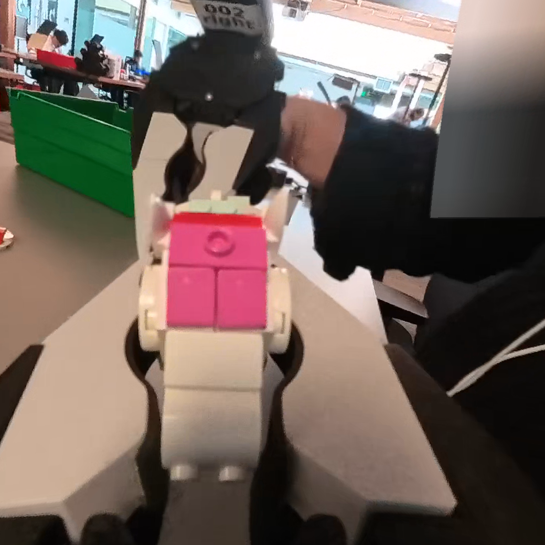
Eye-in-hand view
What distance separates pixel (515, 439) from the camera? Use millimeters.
190mm from the camera.

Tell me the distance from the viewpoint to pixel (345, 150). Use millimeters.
Its depth is about 350mm.

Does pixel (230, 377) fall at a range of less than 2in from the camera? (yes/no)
No.

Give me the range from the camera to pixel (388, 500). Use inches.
I'd say 2.5in.

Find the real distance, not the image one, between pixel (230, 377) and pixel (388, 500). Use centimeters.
Approximately 3.1cm.

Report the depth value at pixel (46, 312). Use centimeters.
Roughly 28.6cm.

